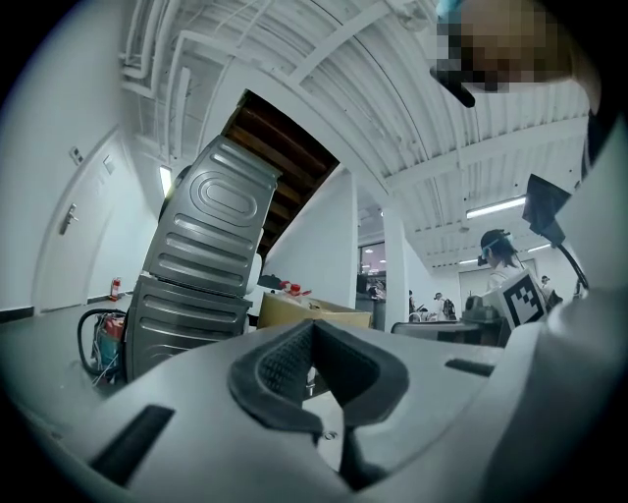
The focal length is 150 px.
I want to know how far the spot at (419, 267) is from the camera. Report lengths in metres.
roughly 5.31 m
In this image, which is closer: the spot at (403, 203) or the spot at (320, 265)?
the spot at (320, 265)
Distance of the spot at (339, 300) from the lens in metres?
roughly 1.22 m
